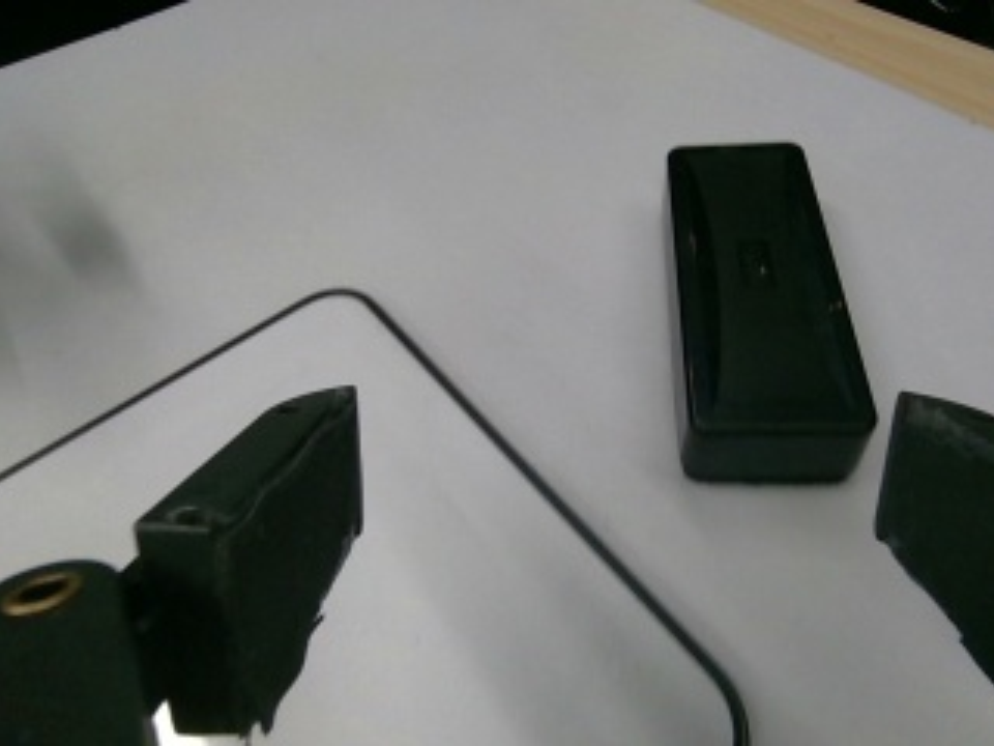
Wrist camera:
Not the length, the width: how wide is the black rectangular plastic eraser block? Roughly 47 millimetres
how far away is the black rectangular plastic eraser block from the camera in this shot Roughly 198 millimetres
